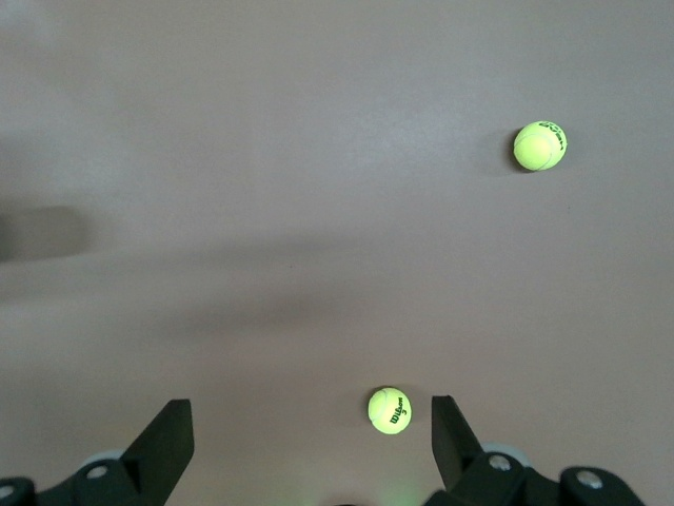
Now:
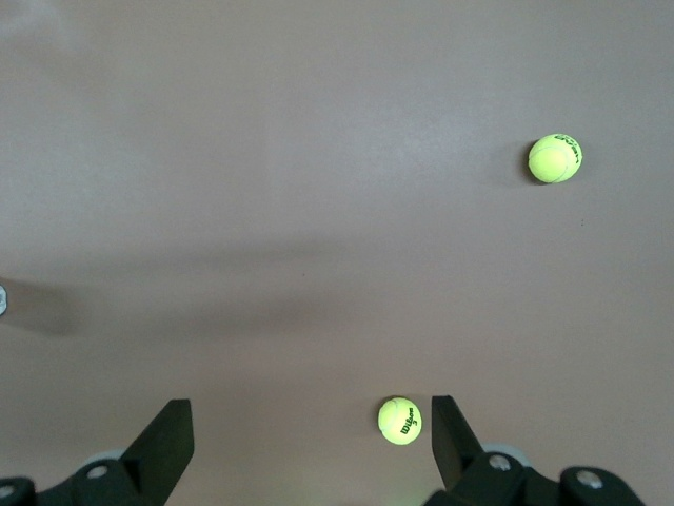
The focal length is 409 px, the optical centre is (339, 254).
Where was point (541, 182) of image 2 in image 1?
[527, 170]
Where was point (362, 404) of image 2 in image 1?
[352, 395]
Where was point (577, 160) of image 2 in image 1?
[562, 147]
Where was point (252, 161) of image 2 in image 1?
[237, 154]
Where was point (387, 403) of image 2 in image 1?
[376, 393]
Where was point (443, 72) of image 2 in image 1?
[427, 60]
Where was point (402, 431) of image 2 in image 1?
[392, 421]
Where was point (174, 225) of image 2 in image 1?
[160, 219]
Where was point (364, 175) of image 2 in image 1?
[350, 166]
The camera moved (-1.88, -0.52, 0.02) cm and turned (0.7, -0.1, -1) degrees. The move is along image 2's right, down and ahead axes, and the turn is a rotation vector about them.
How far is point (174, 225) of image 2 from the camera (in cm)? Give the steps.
Match in image 1: (160, 219)
Lens distortion: small
With the camera's turn undone = (160, 219) rotated by (-0.7, 0.1, 1) degrees = (162, 221)
Shift in x = 162 - 174 = -12 px
Pixels from centre = 162 - 339 = -177 px
Depth = (focal length · move right - pixels from centre · move ahead) / shift = (409 · (-1.88) - (-177) · 0.02) / (-12) = (-768.92 - (-3.54)) / (-12) = -765.38 / (-12) = 63.8 cm
